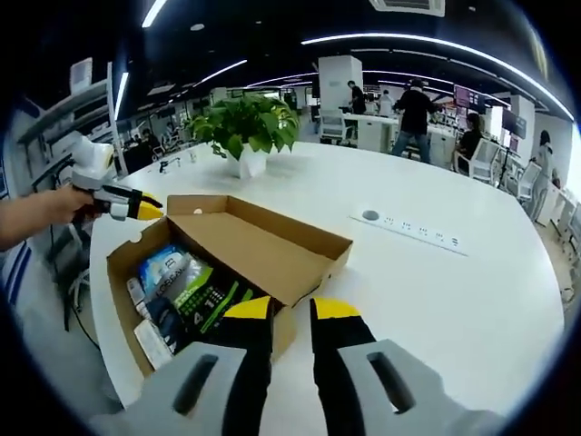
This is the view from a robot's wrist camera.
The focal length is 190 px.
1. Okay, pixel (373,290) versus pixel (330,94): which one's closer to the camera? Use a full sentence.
In the depth comparison of pixel (373,290) and pixel (330,94), the closer one is pixel (373,290).
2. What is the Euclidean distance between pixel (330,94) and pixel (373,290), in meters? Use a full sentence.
Measured in 3D, the distance from pixel (330,94) to pixel (373,290) is 5.745 meters.
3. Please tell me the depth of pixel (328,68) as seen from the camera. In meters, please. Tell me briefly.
By my estimate, pixel (328,68) is 4.247 meters from the camera.
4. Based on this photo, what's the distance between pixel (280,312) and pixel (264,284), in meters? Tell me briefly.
Going straight from pixel (280,312) to pixel (264,284) covers 0.037 meters.
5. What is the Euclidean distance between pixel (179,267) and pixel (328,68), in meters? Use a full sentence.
A straight line from pixel (179,267) to pixel (328,68) would be 5.982 meters long.
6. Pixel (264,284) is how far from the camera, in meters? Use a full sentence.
From where the picture was taken, pixel (264,284) is about 0.182 meters away.
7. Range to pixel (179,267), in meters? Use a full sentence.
Seen from the camera, pixel (179,267) lies at a depth of 0.251 meters.
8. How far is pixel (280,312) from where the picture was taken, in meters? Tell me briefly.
From the lens, pixel (280,312) is about 0.154 meters away.
